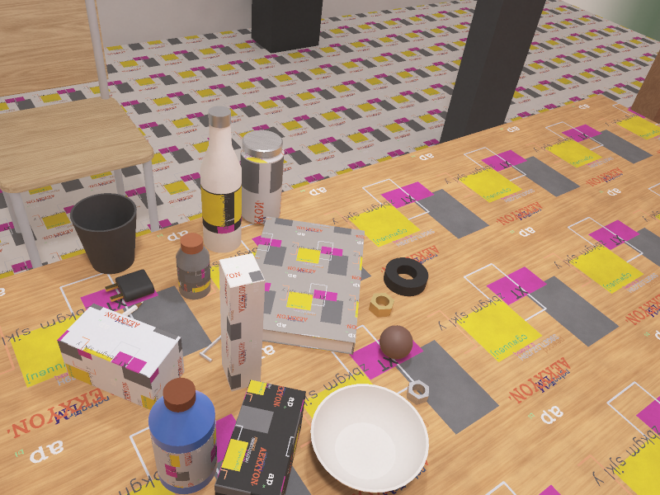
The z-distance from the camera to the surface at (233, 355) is six hundred sixty-five millimetres.
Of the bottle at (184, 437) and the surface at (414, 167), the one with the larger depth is the surface at (414, 167).
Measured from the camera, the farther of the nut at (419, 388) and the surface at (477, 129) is the surface at (477, 129).
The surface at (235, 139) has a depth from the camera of two thousand seven hundred twenty-seven millimetres.
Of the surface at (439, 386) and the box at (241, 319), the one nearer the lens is the box at (241, 319).
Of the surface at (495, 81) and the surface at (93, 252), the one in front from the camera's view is the surface at (93, 252).
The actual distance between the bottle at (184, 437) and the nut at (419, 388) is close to three hundred twenty-one millimetres.
